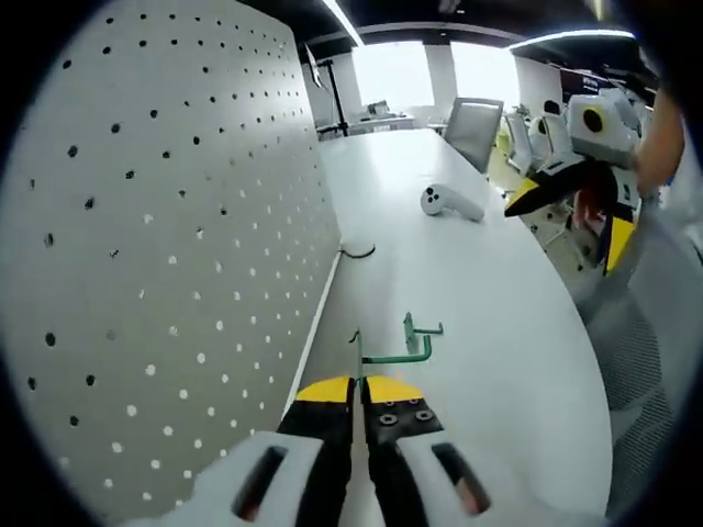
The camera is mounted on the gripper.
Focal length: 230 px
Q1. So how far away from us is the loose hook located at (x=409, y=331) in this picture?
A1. ~0.230 m.

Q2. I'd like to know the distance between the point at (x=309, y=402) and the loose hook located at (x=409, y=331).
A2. ~0.170 m.

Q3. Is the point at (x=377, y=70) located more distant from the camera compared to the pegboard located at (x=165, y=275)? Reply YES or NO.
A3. YES.

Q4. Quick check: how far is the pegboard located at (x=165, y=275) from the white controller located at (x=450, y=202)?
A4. ~0.440 m.

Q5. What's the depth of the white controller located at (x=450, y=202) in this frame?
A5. ~0.403 m.

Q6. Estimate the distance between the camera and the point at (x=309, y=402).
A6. ~0.077 m.

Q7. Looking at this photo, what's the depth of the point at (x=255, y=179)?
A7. ~0.164 m.

